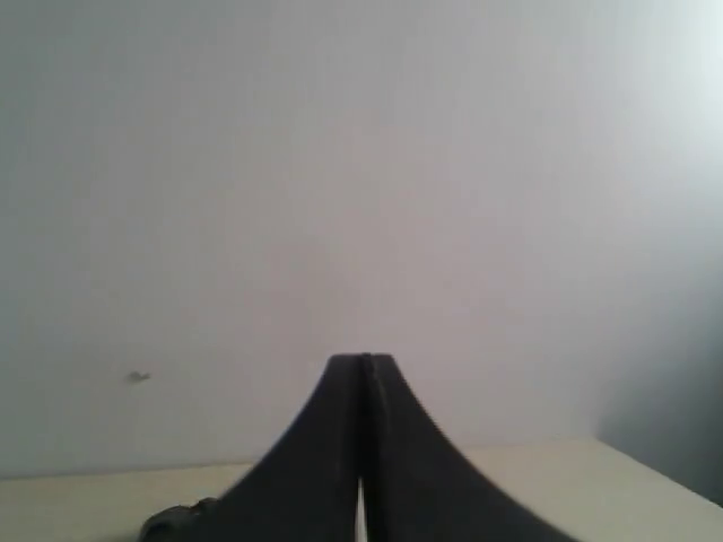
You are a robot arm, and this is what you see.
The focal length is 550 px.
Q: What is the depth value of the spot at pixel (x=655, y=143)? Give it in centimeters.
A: I'd say 100.5 centimeters.
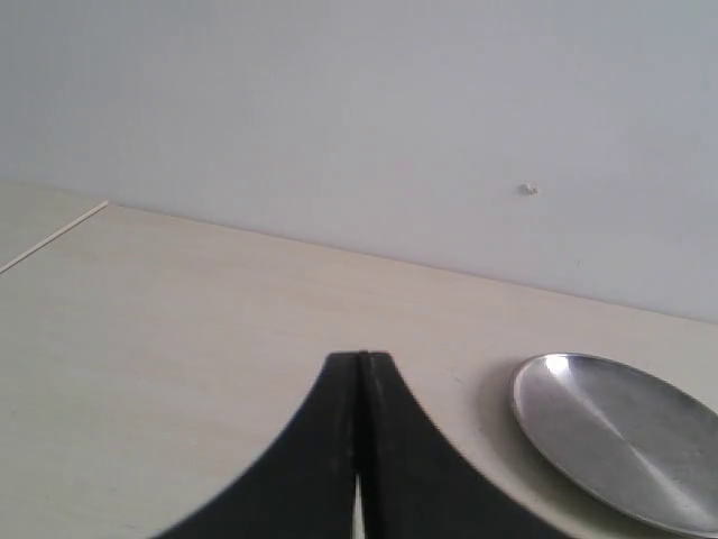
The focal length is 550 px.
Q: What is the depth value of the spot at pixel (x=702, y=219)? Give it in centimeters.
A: I'd say 64.8 centimeters.
